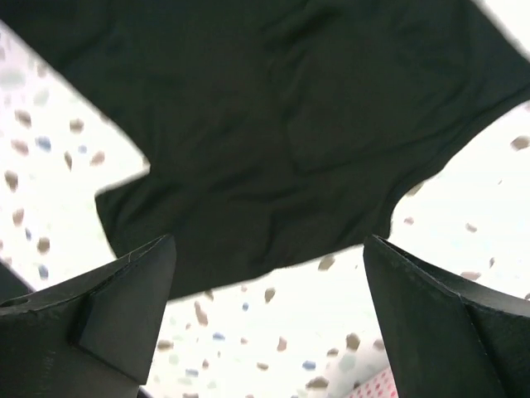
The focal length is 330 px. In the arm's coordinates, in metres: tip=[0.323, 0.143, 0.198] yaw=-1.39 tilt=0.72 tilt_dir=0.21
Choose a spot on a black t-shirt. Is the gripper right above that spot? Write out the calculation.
Black t-shirt: pixel (265, 124)
Going straight down, the gripper lands at: (275, 193)
Offset right in the image ≈ -0.010 m
Offset up in the image ≈ 0.068 m
Image right, in the arm's axes = (cos(yaw), sin(yaw)) = (cos(-1.39), sin(-1.39)) = (0.180, -0.984)
Image up, in the arm's axes = (-sin(yaw), cos(yaw)) = (0.984, 0.180)
Move = offset right * image right + offset up * image up = -0.010 * (0.180, -0.984) + 0.068 * (0.984, 0.180) = (0.065, 0.022) m
Goal = tip + move = (0.323, 0.143) + (0.065, 0.022) = (0.388, 0.165) m
Distance to move = sqrt(0.065^2 + 0.022^2) = 0.069 m
Lined up (within 0.02 m)? 0.069 >= 0.02, so no
